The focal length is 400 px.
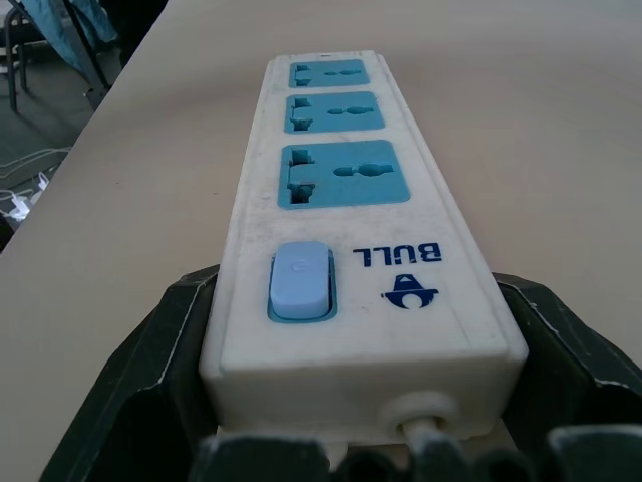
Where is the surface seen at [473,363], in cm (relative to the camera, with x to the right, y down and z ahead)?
(2.6, 2.0, 6.4)

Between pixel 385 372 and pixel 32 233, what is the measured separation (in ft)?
0.523

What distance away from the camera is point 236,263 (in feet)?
0.269

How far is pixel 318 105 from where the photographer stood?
0.144 m

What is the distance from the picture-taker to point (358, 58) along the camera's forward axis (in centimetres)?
18.9

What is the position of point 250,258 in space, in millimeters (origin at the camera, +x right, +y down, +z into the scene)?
(-14, 4, 83)

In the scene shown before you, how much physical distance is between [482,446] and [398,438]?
1.8 centimetres

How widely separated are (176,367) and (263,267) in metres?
0.027

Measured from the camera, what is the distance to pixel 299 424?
2.85 inches

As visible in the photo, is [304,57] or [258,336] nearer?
[258,336]

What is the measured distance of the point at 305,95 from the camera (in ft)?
0.503

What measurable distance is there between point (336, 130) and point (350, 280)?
0.068m

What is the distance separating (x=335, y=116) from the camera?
0.137 m

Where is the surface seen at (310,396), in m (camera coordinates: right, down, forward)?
(-0.001, 0.027, 0.068)

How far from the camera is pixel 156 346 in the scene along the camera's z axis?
6.2 cm

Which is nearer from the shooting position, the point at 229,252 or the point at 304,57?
the point at 229,252

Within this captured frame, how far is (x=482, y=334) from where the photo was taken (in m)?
0.066

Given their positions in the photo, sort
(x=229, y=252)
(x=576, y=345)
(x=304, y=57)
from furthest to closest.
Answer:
1. (x=304, y=57)
2. (x=229, y=252)
3. (x=576, y=345)

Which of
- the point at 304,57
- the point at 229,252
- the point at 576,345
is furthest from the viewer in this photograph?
the point at 304,57

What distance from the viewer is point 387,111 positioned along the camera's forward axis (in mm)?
140

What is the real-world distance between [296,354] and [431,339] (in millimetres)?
23

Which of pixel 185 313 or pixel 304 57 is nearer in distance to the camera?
pixel 185 313
